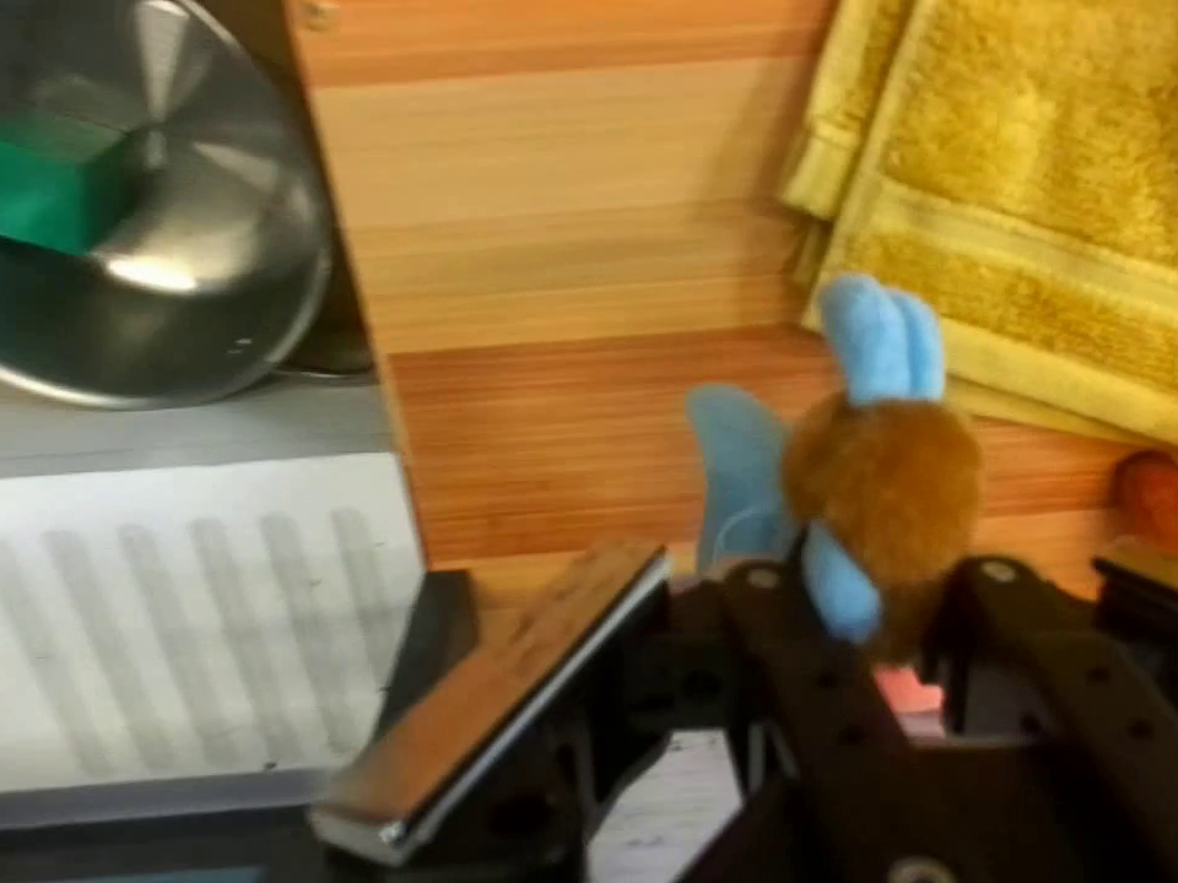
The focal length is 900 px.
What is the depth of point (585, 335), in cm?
21.6
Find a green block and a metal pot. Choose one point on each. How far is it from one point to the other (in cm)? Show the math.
Green block: at (49, 163), depth ≈ 25.4 cm
Metal pot: at (147, 323), depth ≈ 27.4 cm
Gap in the image plane ≈ 4.5 cm
Depth gap = 27.4 - 25.4 = 2.0 cm
Straight-line distance = √(gap in the image plane² + depth gap²) = √(4.5² + 2.0²) = 4.9 cm
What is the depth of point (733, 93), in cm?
19.3
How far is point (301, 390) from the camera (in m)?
0.27
